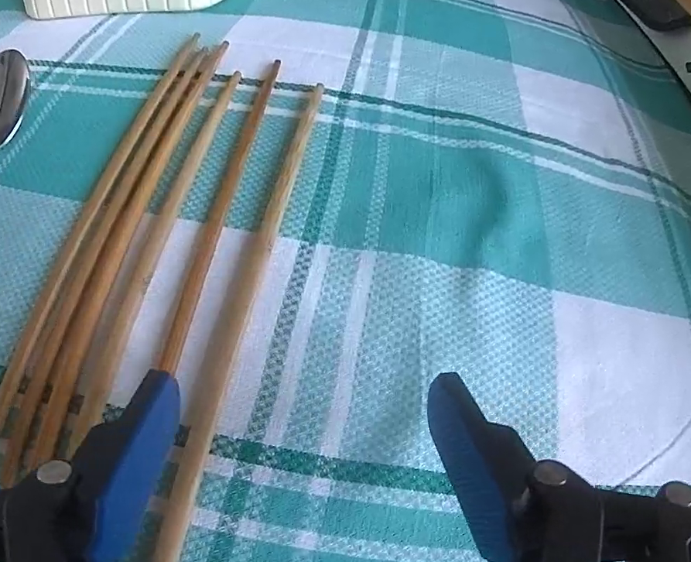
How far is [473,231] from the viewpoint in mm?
185

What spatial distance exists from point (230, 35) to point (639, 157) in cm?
25.3

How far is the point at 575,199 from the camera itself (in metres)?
0.205

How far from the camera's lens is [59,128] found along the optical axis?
191 millimetres

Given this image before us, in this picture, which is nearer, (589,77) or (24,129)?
(24,129)

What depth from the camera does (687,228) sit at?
8.24 inches

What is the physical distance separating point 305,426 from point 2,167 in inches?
7.00

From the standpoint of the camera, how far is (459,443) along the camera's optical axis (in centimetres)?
9.5

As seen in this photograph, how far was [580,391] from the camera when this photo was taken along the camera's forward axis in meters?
0.152

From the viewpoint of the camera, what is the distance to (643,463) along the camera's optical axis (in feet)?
0.454

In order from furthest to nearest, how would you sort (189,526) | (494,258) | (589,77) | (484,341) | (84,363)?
(589,77) → (494,258) → (484,341) → (84,363) → (189,526)

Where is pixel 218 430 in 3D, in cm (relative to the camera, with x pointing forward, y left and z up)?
(13.1, 3.6, -4.4)

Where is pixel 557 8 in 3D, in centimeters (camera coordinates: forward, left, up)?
(35.0, -20.0, 24.2)

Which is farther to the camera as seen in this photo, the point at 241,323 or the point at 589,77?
the point at 589,77

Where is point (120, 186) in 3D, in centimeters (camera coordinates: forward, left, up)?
(17.2, 9.0, 3.7)

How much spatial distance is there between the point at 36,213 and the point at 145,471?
132mm

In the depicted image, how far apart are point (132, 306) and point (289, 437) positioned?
2.61 inches

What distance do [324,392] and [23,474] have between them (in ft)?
0.321

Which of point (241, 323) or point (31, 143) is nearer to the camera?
point (241, 323)

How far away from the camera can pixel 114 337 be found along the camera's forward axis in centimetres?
13.8

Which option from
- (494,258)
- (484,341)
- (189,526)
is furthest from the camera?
(494,258)

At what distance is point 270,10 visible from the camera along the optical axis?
0.271 m

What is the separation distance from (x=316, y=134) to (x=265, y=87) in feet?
0.135
